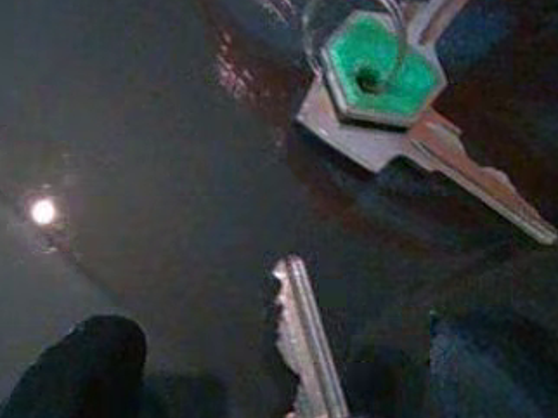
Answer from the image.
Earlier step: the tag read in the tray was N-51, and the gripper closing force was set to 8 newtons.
Determine the distance from pixel (144,191) to the green-capped keys @ (382,82). Reply in plain English.
Roughly 53 millimetres.
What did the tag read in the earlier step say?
The tag said N-51.
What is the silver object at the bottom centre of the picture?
It is a metal key with a notched edge.
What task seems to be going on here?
The gripper seems to be handling keys over a dark, shiny surface.
I want the one farther from the camera, pixel (198,342) or pixel (451,127). Reply in plain English.
Pixel (451,127) is more distant.
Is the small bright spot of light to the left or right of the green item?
Left
Quick one: depth of the green-capped keys @ (382,82)? Reply in plain English.
Approximately 146 millimetres.
